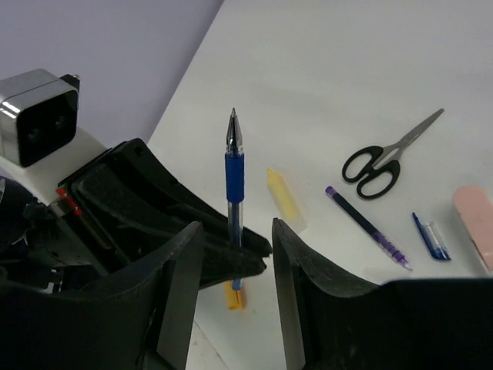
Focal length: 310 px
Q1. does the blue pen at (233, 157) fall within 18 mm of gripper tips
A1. No

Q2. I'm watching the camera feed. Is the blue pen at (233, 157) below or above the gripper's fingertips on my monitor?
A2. Above

